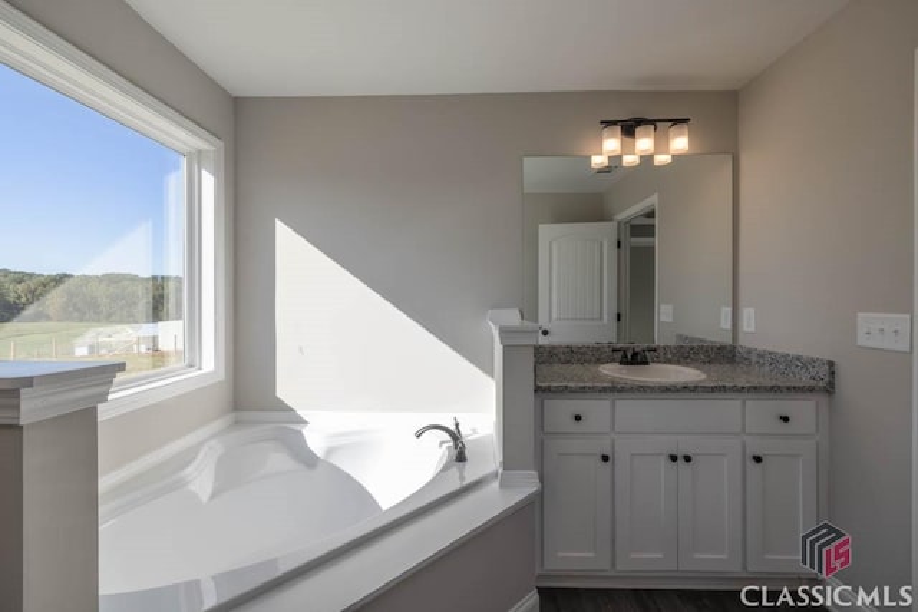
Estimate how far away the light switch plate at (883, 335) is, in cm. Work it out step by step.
Edges: (856, 332), (911, 332)
Actual span ≈ 19.6 cm
Apparent span = 911 - 856 = 55 px
Focal length ≈ 450 px
Distance from the camera = focal length * actual span / apparent span = 450 * 19.6 / 55 = 160.4 cm
